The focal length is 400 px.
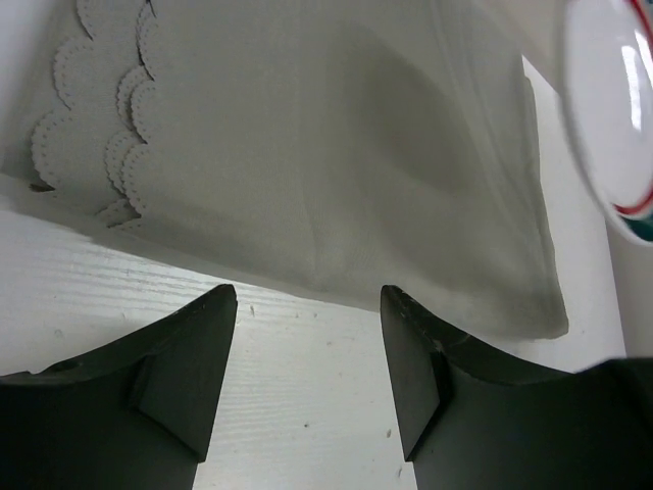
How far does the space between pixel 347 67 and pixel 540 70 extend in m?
0.480

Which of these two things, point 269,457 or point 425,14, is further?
point 425,14

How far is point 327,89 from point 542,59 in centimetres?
50.4

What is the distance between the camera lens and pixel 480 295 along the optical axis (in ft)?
1.153

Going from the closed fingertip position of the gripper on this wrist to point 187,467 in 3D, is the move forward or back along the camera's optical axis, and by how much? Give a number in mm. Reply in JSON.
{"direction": "back", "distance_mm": 51}

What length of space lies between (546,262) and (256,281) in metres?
0.335

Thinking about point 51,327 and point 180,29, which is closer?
point 51,327

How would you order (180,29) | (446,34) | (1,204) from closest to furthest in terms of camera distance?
1. (1,204)
2. (180,29)
3. (446,34)

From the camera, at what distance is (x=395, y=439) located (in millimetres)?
269

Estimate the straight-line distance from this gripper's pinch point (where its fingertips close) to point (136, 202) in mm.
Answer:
83

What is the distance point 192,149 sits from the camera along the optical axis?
193 millimetres

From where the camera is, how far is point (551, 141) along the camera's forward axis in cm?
58.8

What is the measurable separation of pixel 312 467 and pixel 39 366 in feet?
0.482

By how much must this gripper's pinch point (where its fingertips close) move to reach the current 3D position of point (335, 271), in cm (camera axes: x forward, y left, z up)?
(8.8, -0.9, 0.4)

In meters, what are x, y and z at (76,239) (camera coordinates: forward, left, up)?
(0.170, 0.109, 0.005)

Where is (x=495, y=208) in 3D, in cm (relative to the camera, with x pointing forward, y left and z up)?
(40.0, -16.7, 4.2)

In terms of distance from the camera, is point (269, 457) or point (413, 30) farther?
point (413, 30)

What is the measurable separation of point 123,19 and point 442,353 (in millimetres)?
197

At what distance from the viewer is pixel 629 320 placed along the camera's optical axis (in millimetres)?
668

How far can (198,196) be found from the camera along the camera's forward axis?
18.8cm

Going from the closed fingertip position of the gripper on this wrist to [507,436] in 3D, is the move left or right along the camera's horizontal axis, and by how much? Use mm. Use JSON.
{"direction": "right", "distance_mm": 31}

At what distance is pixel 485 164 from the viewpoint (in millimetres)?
405

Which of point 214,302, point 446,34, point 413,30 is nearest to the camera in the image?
point 214,302

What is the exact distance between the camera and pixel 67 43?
158 millimetres

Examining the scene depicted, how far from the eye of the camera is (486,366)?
0.074m

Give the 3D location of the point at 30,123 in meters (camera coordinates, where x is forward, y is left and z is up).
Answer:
(0.146, 0.111, 0.047)

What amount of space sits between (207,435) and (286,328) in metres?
0.116
